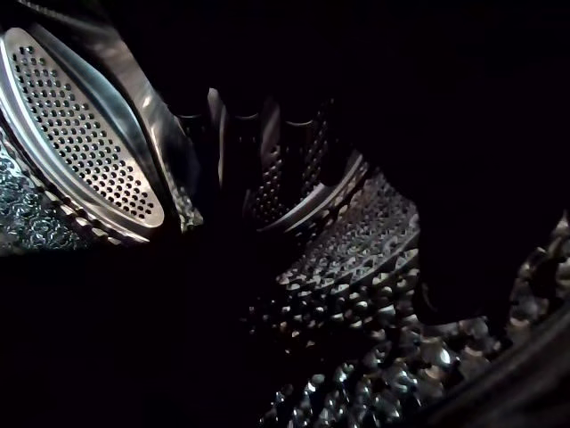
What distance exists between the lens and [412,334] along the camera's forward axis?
0.054 m

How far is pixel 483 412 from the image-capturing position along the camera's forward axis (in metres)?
0.034

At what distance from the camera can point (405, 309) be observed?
59mm

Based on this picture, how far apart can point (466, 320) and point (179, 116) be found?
0.114 m

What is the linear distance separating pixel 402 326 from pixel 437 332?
0.046 ft

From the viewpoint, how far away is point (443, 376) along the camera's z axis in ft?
0.133

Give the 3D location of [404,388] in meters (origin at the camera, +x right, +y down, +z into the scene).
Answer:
(0.018, 0.027, 0.044)

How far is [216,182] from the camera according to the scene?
8.6 cm

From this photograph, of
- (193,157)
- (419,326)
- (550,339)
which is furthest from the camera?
(193,157)

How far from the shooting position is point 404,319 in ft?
0.189

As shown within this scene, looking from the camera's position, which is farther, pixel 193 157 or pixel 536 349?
pixel 193 157

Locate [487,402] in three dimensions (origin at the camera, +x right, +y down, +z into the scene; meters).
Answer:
(0.024, 0.022, 0.033)

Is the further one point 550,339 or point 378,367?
point 378,367

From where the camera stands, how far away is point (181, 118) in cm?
10.8

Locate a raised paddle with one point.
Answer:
(85, 134)

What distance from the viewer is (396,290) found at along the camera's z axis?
8.0 centimetres
